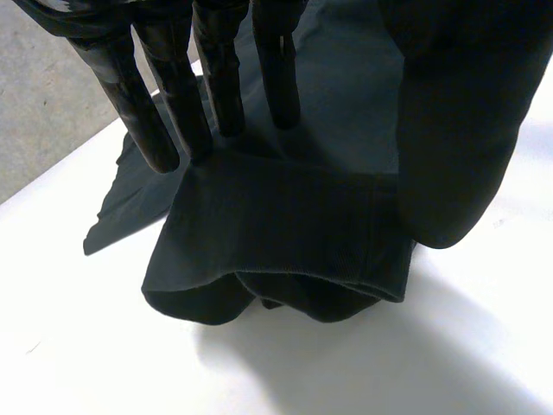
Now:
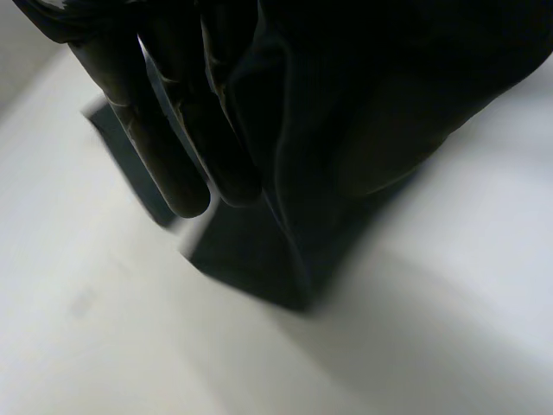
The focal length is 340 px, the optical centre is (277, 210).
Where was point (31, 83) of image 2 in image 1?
[105, 122]
